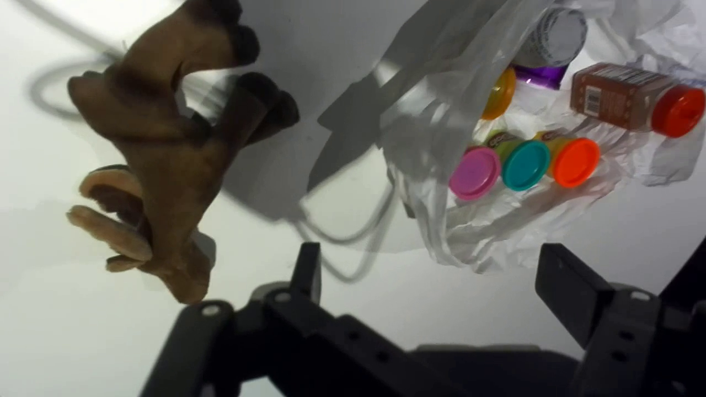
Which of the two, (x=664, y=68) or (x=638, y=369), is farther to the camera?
(x=664, y=68)

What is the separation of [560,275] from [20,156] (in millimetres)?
346

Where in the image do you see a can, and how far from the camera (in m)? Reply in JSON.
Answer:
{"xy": [560, 36], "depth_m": 0.294}

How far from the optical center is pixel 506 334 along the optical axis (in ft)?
1.99

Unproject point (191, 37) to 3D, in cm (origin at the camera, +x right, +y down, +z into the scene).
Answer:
(-10.1, -10.1, 25.1)

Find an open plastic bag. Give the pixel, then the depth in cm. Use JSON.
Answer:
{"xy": [427, 159], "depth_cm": 28.9}

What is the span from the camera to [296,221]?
0.39m

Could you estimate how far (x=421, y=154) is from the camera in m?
0.29

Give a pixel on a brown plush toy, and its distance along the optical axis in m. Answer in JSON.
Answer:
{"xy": [171, 159], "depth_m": 0.271}

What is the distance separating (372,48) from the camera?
0.34 meters

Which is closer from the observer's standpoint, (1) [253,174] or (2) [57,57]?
(2) [57,57]

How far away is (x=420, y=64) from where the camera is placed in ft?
1.16

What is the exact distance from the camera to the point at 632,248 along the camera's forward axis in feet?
2.02

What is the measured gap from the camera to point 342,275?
0.44m

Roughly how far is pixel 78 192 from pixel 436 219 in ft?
0.90

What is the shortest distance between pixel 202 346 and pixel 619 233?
2.113 ft

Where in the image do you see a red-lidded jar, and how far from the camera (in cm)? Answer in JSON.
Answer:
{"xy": [618, 97], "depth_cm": 37.9}

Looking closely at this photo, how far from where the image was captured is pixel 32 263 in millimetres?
324

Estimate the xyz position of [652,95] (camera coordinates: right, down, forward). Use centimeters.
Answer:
(26.3, -9.3, 35.8)

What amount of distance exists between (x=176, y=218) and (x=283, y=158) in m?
0.10

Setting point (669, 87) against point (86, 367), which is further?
point (86, 367)
